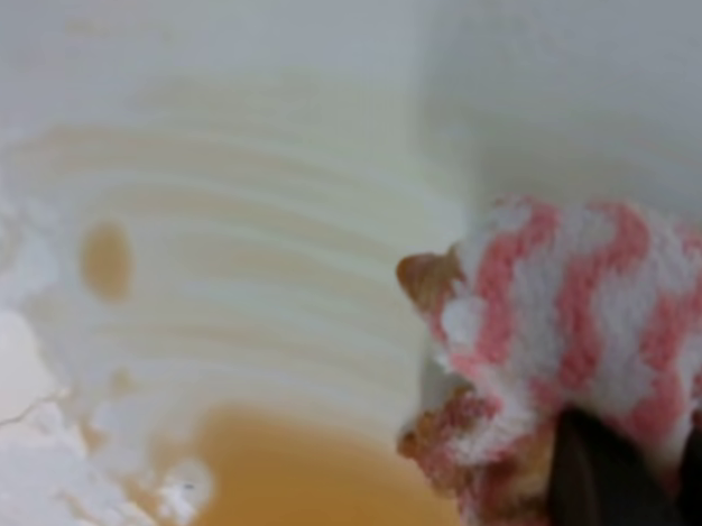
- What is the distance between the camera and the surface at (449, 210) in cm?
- 17.2cm
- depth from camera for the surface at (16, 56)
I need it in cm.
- 18.9cm
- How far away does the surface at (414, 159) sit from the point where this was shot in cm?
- 17.3cm
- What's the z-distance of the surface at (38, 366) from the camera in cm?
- 18.9cm
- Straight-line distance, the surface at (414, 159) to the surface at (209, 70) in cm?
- 5.9cm
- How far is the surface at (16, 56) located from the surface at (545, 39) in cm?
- 14.0cm
